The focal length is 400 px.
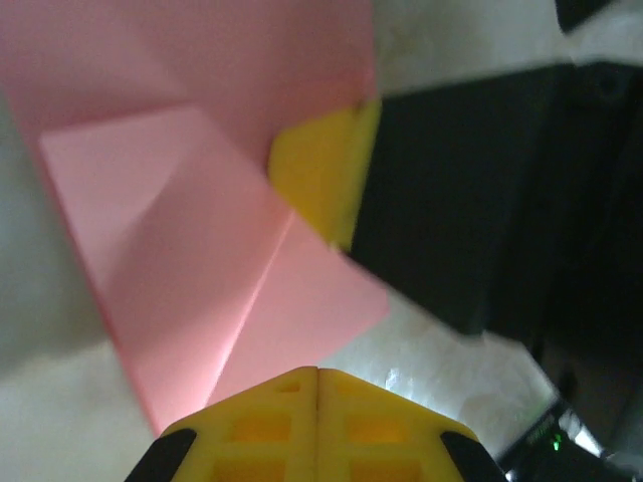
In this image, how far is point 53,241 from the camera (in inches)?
3.43

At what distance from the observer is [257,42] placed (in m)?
0.102

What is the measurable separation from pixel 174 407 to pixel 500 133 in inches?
4.46

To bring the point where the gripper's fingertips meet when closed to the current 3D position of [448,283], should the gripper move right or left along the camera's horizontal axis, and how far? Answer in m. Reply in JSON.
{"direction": "right", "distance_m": 0.027}

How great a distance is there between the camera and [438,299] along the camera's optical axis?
0.084m

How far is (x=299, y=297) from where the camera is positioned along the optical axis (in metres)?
0.136

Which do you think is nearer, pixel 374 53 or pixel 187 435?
pixel 187 435

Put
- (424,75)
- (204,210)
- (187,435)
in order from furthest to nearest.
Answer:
(424,75) → (204,210) → (187,435)

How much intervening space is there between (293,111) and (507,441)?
12.47 inches

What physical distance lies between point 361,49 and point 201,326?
0.097 metres

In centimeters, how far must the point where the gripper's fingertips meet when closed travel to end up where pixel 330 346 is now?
5.9

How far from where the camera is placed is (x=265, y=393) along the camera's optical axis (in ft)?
0.253

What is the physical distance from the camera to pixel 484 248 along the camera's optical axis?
3.16 inches

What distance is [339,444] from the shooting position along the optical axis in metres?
0.060

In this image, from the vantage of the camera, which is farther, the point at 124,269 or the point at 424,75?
the point at 424,75

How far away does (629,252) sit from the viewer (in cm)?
7.3

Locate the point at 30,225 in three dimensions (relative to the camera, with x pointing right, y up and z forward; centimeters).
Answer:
(-6.1, 0.4, 8.4)

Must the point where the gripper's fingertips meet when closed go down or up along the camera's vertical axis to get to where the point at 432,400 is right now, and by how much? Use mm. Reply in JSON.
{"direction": "down", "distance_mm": 51}

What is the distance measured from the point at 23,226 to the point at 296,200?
61mm

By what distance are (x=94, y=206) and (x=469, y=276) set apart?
0.277 ft

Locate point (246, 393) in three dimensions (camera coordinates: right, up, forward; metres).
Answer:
(-0.013, -0.029, 0.077)

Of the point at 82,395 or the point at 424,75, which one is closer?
the point at 82,395

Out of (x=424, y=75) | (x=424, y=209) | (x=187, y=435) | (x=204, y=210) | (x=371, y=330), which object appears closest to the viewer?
(x=187, y=435)

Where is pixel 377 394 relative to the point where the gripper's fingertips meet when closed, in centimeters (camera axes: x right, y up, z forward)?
(1.1, 0.5, -1.7)

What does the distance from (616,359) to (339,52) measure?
0.102m

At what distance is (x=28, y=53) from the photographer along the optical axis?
76mm

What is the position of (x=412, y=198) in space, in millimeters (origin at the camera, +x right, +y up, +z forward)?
(20, 10, 82)
